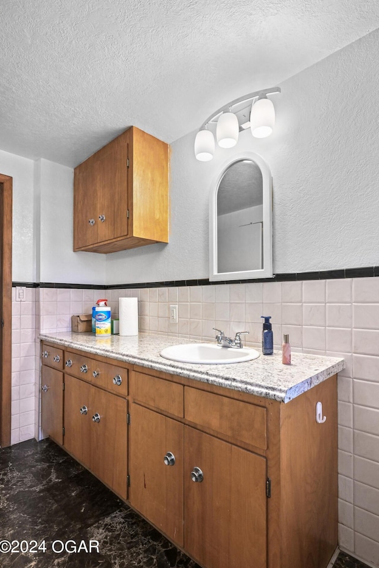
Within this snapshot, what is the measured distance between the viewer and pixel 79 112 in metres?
1.85

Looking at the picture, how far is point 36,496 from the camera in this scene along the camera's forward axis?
1.73 m

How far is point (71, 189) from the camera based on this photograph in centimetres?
264

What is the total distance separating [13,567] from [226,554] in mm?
909

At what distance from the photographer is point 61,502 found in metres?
1.68

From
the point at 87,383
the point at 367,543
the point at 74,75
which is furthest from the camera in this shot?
the point at 87,383

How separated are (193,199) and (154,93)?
0.64 meters

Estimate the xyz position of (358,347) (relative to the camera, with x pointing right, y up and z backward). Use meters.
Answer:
(0.73, -0.27, -1.31)

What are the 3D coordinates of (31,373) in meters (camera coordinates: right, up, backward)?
(-1.27, -0.72, -2.47)

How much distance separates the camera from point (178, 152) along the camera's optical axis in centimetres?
214

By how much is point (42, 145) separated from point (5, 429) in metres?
2.14

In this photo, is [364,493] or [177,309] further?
[177,309]

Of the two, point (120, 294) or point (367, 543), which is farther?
point (120, 294)

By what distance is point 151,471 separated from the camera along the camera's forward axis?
1383 mm

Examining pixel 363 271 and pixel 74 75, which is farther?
pixel 74 75

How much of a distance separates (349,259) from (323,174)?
0.43m

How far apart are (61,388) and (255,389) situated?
1628mm

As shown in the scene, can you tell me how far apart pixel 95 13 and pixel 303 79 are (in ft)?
3.25

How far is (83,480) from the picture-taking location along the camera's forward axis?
1.88m

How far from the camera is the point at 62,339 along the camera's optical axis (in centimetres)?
207

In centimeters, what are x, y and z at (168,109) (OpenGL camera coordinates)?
(-13, 104, -182)

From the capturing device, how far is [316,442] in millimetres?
1167

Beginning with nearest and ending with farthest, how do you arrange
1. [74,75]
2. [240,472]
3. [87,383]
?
[240,472] → [74,75] → [87,383]
